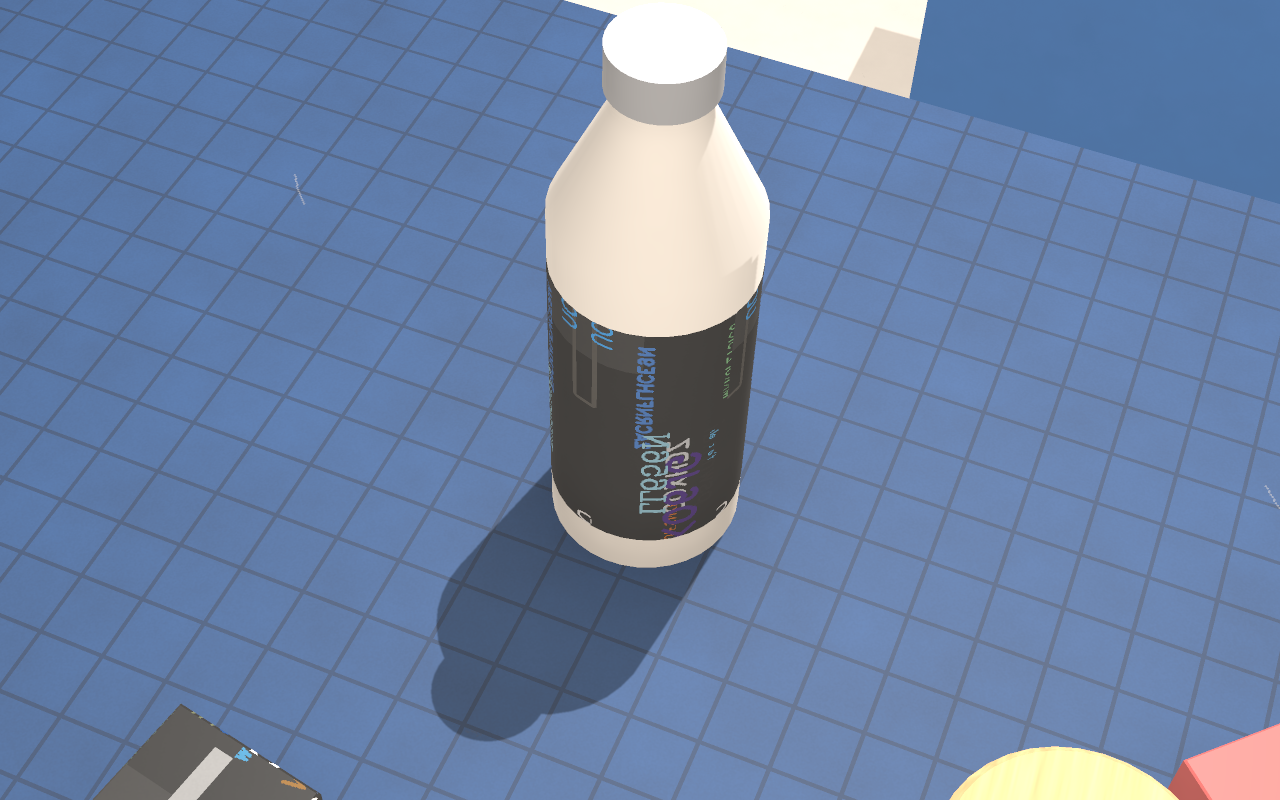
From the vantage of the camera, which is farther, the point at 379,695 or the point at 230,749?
the point at 379,695

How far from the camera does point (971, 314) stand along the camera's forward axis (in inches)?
24.31

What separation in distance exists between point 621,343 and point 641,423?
0.108ft

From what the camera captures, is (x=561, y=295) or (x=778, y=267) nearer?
(x=561, y=295)

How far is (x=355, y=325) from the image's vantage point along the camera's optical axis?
60.8 cm

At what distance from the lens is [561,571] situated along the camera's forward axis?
0.547 meters

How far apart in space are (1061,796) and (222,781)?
21.2cm

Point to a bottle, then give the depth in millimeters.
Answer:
(653, 298), 452 millimeters

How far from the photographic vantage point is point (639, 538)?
0.536m

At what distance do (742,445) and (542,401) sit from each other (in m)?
0.085

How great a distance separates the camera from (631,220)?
44.2 cm

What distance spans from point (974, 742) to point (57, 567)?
0.281 metres

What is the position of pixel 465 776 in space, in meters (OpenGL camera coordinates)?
(-0.049, -0.107, -0.502)

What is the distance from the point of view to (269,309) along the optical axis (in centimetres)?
61.1

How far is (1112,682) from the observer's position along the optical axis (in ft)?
1.728

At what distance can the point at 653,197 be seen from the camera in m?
0.438

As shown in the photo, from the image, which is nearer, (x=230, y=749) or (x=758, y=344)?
(x=230, y=749)

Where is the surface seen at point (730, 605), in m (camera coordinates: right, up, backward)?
(0.028, -0.063, -0.540)
